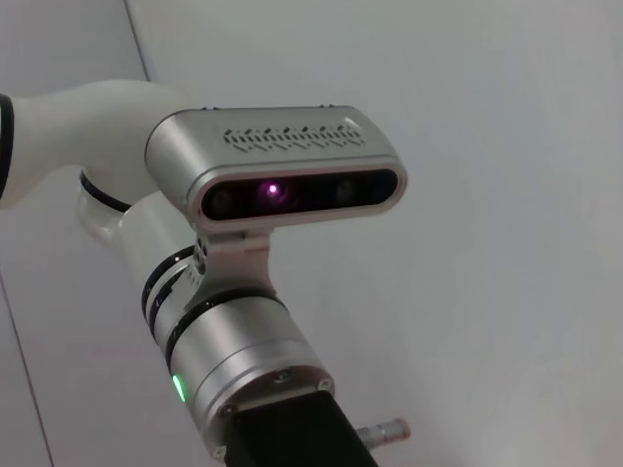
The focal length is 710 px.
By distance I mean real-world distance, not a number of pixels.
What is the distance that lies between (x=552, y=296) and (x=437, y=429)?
28.8 cm

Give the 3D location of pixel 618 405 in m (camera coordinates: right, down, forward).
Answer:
(0.271, 0.152, 0.630)

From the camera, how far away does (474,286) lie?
760 millimetres

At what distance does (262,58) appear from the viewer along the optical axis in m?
1.02

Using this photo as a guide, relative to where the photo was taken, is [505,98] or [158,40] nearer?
[505,98]

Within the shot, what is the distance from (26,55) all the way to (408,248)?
768 millimetres

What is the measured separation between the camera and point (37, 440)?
107.5cm

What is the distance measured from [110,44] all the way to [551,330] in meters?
0.94

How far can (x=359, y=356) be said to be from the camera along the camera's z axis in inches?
39.38

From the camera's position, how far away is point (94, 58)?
126.6 cm

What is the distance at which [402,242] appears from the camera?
85.3cm

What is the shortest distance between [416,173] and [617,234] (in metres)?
0.26

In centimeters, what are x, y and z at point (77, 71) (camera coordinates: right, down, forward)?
(-40.0, -27.7, 125.1)

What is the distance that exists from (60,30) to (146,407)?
0.65m

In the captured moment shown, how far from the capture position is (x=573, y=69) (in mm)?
594

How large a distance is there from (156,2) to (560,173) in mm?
902

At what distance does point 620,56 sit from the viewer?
0.56 metres

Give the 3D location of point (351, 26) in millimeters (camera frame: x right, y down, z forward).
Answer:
(45, -236, 830)

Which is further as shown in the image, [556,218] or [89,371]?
[89,371]

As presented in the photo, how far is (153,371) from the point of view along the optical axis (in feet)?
3.76

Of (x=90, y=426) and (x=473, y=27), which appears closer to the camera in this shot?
(x=473, y=27)
